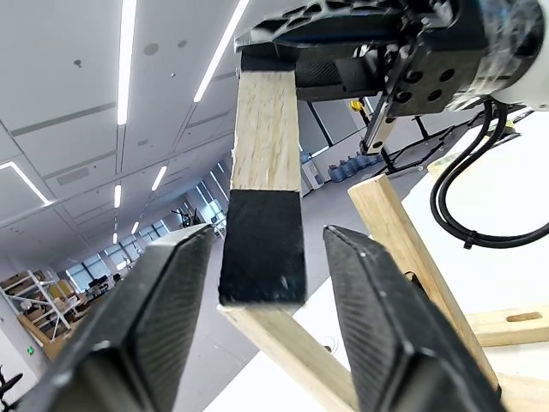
The range offset of pixel (321, 78) beyond the black cap at (262, 244) is 0.068 metres.
The range offset of pixel (340, 49) beyond pixel (340, 267) is 0.039 metres.
The z-distance from the camera to pixel (251, 145) is 0.113 metres.
Between pixel (301, 354) and pixel (259, 39), the one lying at greater depth is pixel (301, 354).
The 3D distance between the black cap at (262, 244) and pixel (251, 145) comes to 0.045 metres.
The distance from the camera to pixel (242, 49) is 0.132 metres.
